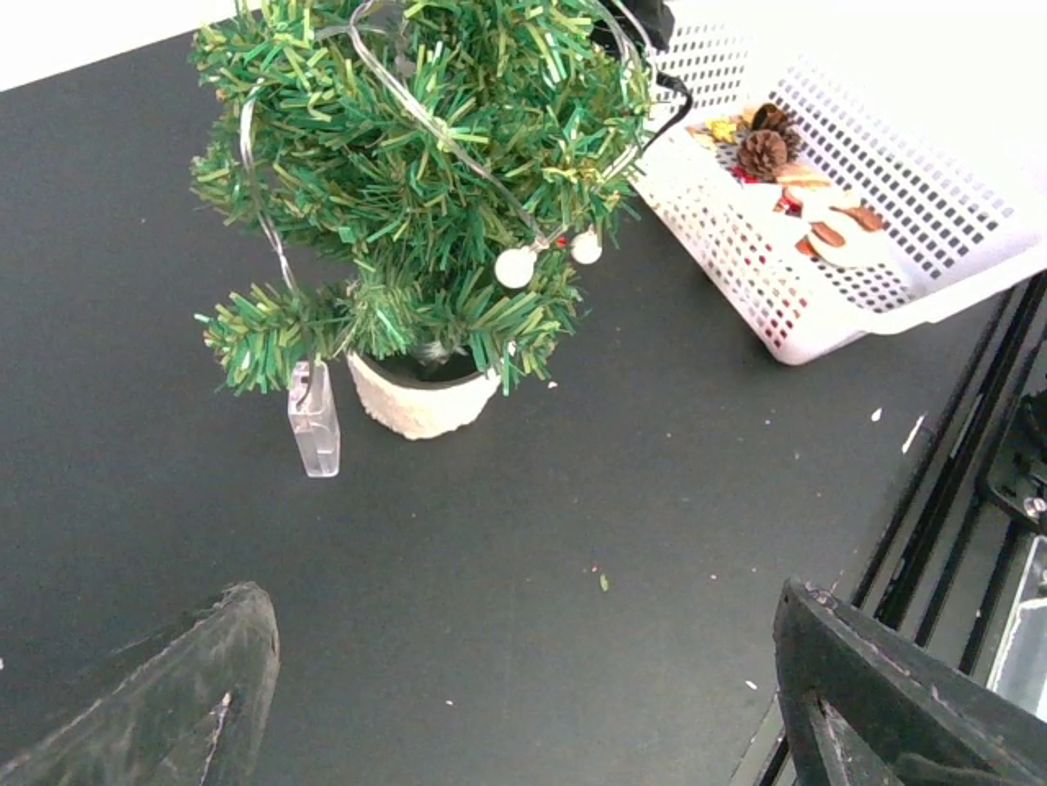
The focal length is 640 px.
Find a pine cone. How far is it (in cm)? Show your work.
Location: (764, 151)
Endpoints: (747, 171), (779, 136)
Size in the image = √((779 − 747)² + (171 − 136)²) = 47 px
Real size ≈ 4.3 cm
Depth = focal length × real size / size in the image = 640 × 4.3 / 47 = 58.6 cm
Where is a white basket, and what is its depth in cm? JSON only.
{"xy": [966, 220], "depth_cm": 53.0}
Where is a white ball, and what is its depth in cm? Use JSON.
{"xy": [514, 269], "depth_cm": 25.5}
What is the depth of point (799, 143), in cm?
62.3
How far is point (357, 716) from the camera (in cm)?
31.8
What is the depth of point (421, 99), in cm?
19.8
